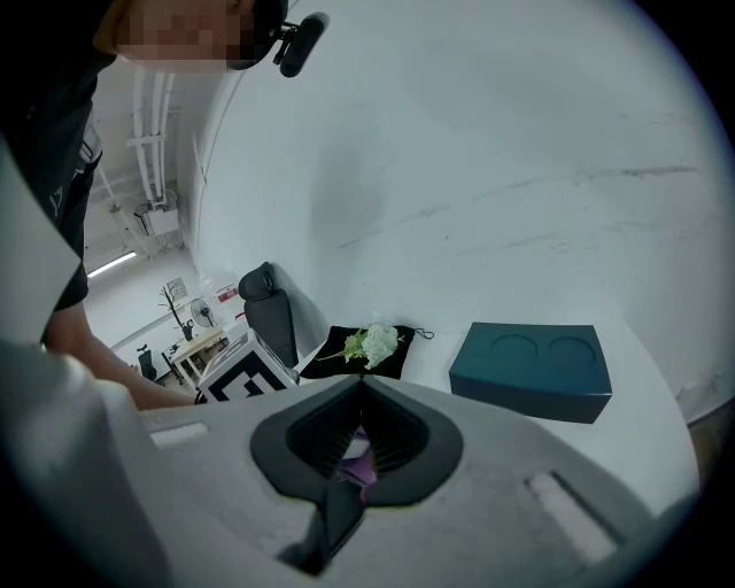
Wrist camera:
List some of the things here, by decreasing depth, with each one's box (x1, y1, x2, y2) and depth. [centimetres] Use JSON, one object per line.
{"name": "black office chair", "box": [238, 262, 299, 368], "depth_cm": 83.0}
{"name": "white artificial flower", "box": [362, 324, 400, 370], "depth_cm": 40.9}
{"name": "black drawstring pouch", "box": [301, 326, 431, 379], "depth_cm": 36.8}

